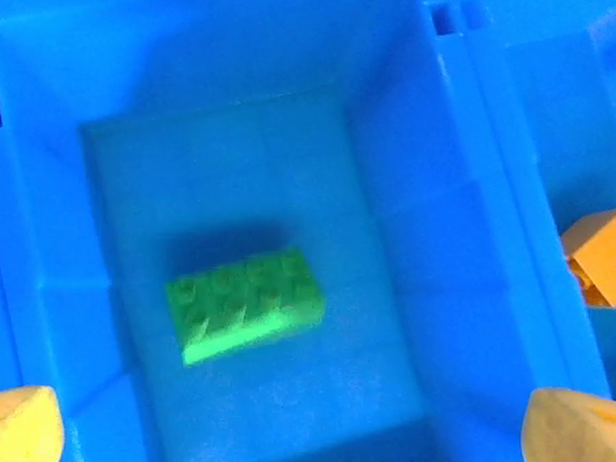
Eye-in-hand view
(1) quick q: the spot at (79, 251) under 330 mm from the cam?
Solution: Yes.
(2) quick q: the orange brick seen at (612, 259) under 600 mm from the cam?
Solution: Yes.
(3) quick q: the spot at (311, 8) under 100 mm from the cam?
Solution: No.
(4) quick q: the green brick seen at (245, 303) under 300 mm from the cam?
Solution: Yes.
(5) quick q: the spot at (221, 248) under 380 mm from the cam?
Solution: Yes.
